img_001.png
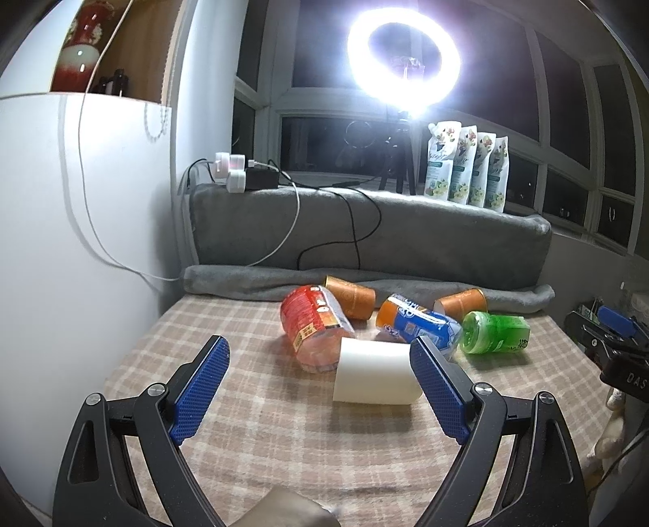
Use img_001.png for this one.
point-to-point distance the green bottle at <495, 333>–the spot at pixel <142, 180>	25.4 inches.
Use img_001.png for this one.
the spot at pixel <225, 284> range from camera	17.7 inches.
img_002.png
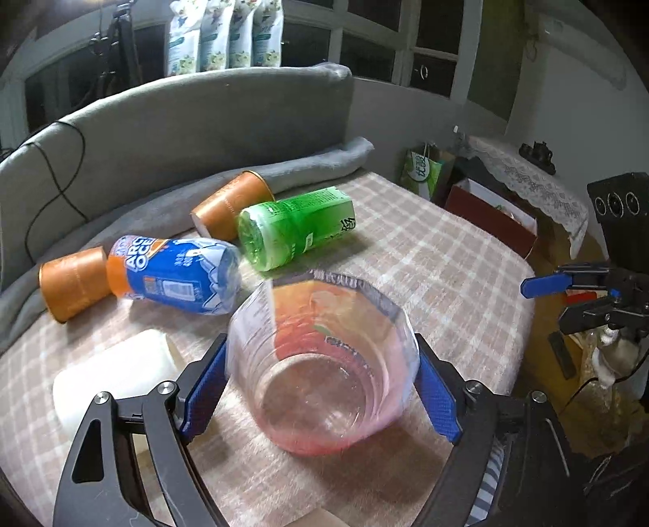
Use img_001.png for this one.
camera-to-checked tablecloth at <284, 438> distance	8.2 inches.
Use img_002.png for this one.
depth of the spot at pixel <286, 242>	8.9 inches.
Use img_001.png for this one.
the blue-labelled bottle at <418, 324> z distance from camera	12.6 inches.
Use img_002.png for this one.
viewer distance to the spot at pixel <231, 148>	12.7 inches.
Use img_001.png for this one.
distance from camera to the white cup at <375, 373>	9.1 inches.
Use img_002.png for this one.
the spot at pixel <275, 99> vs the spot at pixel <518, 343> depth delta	4.4 inches.
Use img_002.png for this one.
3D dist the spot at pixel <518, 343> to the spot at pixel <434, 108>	29.6 inches.
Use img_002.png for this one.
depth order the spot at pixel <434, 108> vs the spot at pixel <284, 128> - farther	The spot at pixel <434, 108>.
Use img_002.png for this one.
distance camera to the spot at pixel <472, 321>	8.8 inches.
